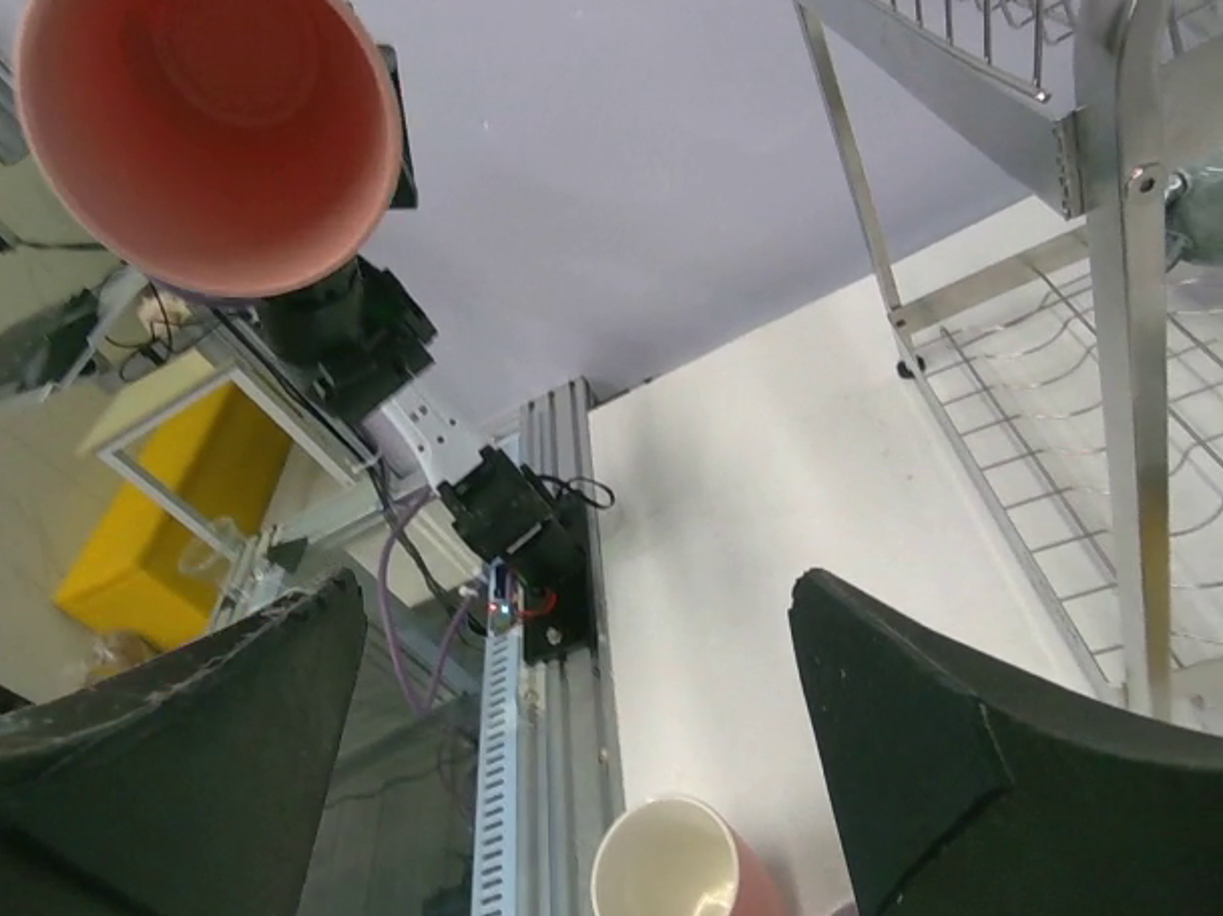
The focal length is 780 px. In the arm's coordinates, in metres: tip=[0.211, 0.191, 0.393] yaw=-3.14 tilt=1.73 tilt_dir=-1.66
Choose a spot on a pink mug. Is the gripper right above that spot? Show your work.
Pink mug: at (683, 892)
Going straight down, the gripper lands: below the image
Gap right in the image ≈ -0.126 m
Gap up in the image ≈ 0.089 m
Image right, in the arm's axes = (cos(yaw), sin(yaw)) = (cos(-3.14), sin(-3.14)) = (-1.000, -0.002)
Image up, in the arm's axes = (-sin(yaw), cos(yaw)) = (0.002, -1.000)
Move = gap right × image right + gap up × image up = -0.126 × (-1.000, -0.002) + 0.089 × (0.002, -1.000) = (0.126, -0.089) m
New position = tip + move = (0.211, 0.191) + (0.126, -0.089) = (0.337, 0.102) m
Length of the move = √(0.126² + (-0.089)²) = 0.154 m
Lined up (within 0.02 m)? 0.154 ≥ 0.02, so no
